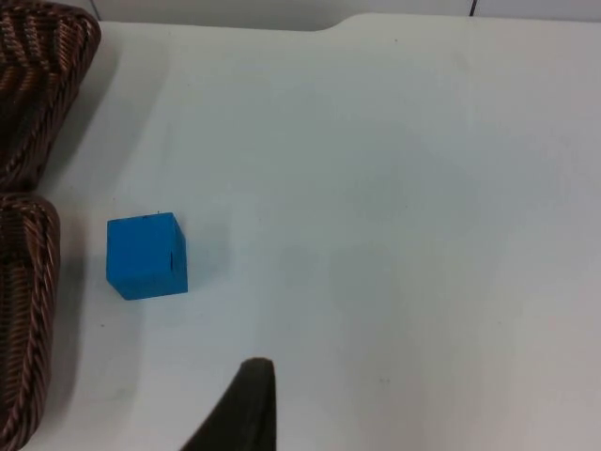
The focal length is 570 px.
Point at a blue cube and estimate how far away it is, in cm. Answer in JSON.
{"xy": [146, 267], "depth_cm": 42.6}
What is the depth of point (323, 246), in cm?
48.3
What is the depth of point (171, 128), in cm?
54.5
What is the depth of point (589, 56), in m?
0.561
